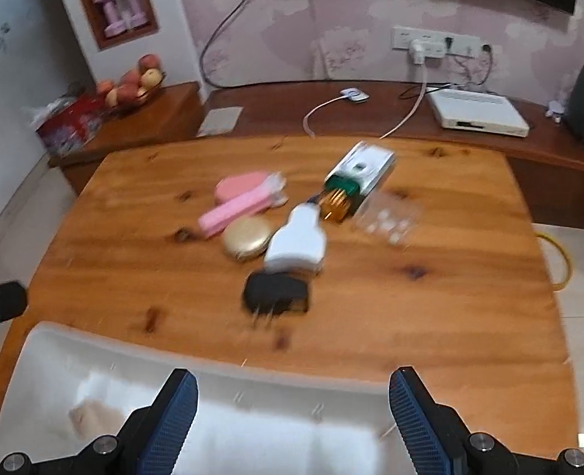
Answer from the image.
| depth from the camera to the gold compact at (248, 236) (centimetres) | 36 |
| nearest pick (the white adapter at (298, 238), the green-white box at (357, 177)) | white adapter |
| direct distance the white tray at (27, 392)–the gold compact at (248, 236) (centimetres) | 27 |
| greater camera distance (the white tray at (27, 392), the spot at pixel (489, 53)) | spot at pixel (489, 53) |
